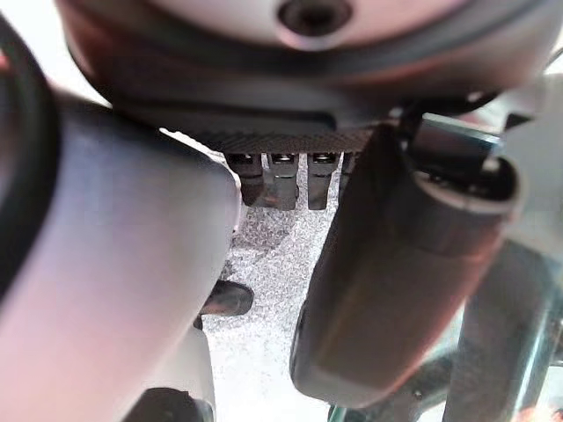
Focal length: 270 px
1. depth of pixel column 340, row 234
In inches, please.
2.6 inches
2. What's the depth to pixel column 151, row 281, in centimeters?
7.4 centimeters
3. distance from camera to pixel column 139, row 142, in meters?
0.066 meters
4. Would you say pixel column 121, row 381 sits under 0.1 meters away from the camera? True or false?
True
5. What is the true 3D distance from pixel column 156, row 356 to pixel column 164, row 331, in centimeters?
0.7 centimeters
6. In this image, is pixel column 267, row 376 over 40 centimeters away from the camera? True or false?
True
